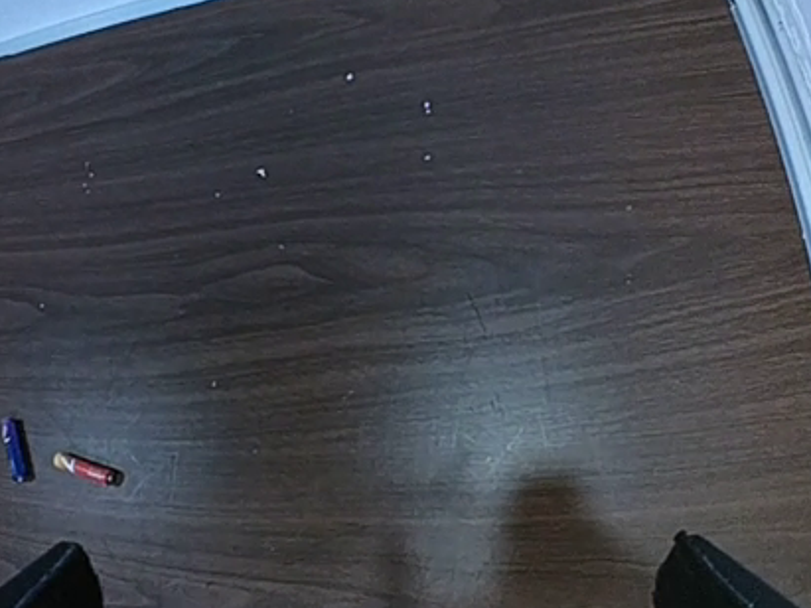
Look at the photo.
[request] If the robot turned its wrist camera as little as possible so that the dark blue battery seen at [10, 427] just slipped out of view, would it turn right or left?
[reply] right
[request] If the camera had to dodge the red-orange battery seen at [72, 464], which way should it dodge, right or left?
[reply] right
